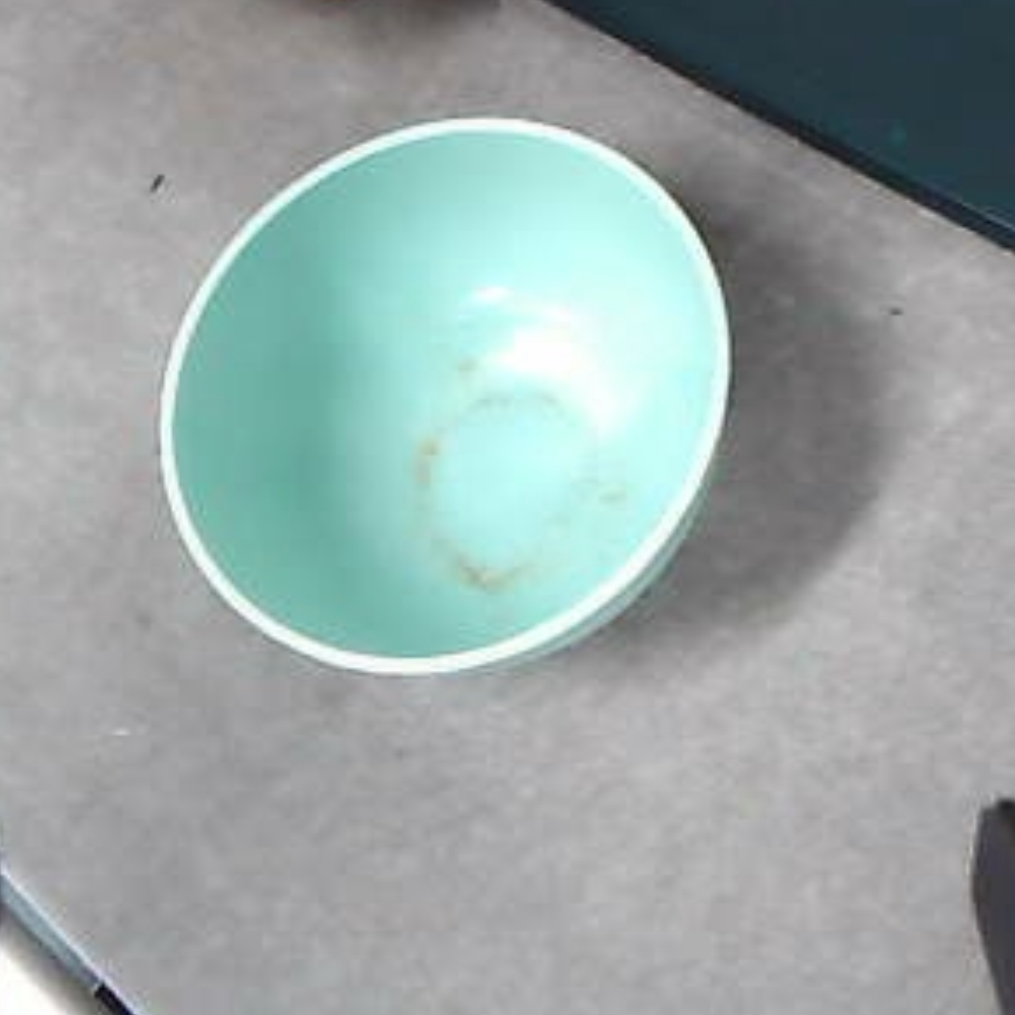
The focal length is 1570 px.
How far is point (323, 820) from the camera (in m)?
0.350
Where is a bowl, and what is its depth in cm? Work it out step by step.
Position in the image: (446, 386)
Endpoints: (444, 124), (444, 670)
Apparent size = 670 - 124 = 546 px
True size: about 11.6 cm
Distance = focal length * true size / apparent size = 1570 * 11.6 / 546 = 33.4 cm
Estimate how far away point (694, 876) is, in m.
0.324
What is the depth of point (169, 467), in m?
0.325
